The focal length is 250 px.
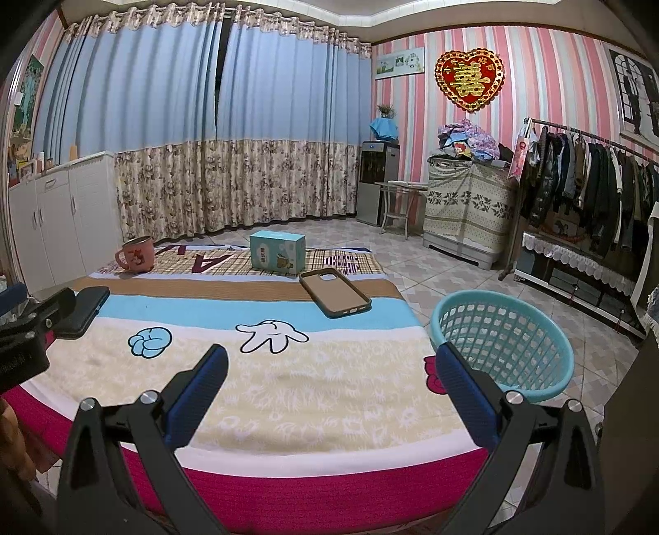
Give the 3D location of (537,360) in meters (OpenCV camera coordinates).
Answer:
(0.361, 0.157, 0.311)

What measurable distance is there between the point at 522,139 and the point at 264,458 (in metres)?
2.205

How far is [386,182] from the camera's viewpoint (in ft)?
9.172

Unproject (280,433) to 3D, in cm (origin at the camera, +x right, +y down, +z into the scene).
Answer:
(-4.3, 14.2, 18.4)

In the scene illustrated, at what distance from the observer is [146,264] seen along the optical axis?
1.494ft

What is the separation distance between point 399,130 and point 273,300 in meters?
3.059

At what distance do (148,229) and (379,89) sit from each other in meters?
3.219

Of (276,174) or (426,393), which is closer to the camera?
(426,393)

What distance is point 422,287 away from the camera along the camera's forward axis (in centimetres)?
153.1

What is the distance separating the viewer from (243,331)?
1.052 ft

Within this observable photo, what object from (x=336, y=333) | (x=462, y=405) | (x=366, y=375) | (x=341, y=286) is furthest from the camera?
(x=341, y=286)

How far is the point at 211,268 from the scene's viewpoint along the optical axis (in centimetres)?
49.9

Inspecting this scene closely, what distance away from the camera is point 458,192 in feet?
6.237

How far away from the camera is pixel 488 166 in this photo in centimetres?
160.9

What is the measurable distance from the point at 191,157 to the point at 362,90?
2.297 meters

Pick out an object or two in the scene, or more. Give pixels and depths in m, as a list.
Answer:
- red heart ornament (469, 77): 1.777 m

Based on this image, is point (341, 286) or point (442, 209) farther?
point (442, 209)

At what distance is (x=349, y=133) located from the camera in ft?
9.393
